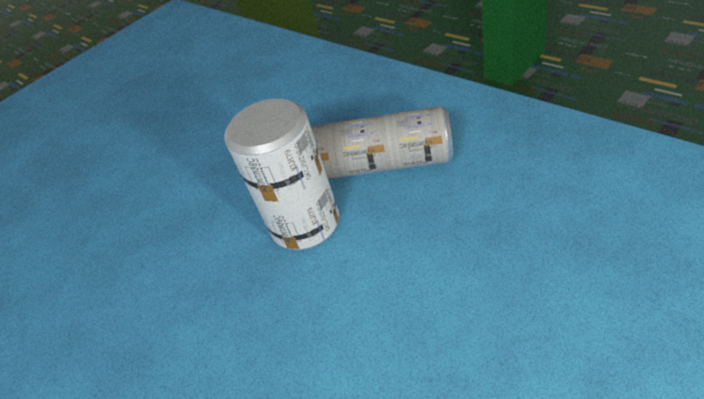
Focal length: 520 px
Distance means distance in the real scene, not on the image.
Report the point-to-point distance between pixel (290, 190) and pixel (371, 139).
10.6 centimeters
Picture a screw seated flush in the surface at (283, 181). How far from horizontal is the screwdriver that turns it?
0 deg
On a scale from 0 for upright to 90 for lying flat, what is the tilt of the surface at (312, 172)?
0 deg
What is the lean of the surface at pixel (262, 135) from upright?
90 deg
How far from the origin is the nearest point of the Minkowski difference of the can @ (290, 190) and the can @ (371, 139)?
1.0 centimeters
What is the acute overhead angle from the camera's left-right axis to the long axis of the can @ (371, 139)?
1 deg
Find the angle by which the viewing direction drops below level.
45 deg
